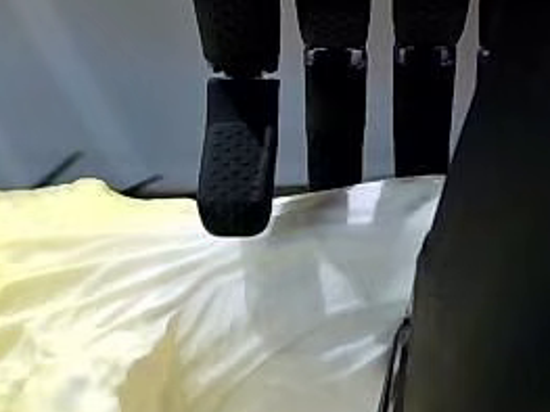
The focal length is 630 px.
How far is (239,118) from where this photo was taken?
0.459ft

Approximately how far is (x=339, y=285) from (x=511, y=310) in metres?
0.08

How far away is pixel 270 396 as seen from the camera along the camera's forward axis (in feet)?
0.49

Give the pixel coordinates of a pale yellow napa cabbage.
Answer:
(34, 371)

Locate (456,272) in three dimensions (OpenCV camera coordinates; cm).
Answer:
(2.1, 0.8, 7.2)

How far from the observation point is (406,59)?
15.6cm

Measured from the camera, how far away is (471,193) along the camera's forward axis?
0.07 metres

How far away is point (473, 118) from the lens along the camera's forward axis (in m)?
0.07

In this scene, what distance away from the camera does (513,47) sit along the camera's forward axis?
0.187 feet

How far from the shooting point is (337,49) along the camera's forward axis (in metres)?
0.15

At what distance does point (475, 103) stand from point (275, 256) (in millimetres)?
90

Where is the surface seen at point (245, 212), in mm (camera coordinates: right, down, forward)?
(-6, 1, 138)

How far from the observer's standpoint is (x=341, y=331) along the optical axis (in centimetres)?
14.1

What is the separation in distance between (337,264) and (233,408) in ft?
0.13
